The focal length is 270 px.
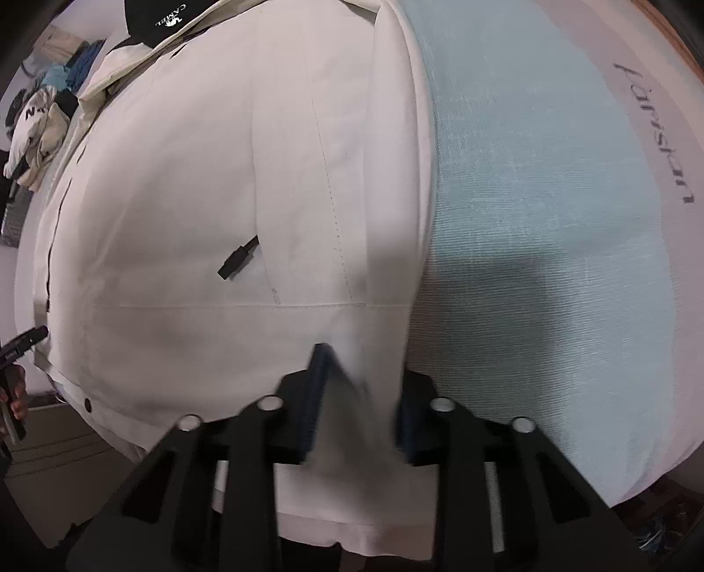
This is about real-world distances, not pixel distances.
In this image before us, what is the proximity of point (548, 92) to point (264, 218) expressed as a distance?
157 mm

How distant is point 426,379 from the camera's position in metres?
0.090

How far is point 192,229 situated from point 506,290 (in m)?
0.156

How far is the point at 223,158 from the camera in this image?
0.415ft

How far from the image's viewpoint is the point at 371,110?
0.105 meters

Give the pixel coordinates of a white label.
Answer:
[166, 20]

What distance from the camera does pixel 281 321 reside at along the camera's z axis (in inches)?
4.56

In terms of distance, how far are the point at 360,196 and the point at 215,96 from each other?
0.133 metres

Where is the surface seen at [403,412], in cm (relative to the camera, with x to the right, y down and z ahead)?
(1.4, 3.9, 7.8)

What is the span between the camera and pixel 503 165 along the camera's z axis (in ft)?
0.303

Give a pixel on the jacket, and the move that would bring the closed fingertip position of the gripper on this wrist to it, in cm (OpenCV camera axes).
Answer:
[198, 175], offset (-9.6, -10.2, 0.0)

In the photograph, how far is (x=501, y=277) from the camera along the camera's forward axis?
9.4cm

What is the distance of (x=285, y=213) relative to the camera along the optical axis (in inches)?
4.61

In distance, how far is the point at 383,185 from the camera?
0.104 m

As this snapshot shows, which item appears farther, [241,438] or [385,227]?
[385,227]

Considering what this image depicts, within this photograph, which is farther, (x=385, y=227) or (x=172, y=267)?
(x=172, y=267)

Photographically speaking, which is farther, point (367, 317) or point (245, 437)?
point (367, 317)

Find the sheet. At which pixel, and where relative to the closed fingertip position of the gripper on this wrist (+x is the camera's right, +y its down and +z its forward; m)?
[549,219], offset (0.075, -0.064, -0.042)

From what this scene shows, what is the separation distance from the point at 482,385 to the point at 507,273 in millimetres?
45

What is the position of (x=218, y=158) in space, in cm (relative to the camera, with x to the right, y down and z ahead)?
(-8.0, -7.3, 12.7)
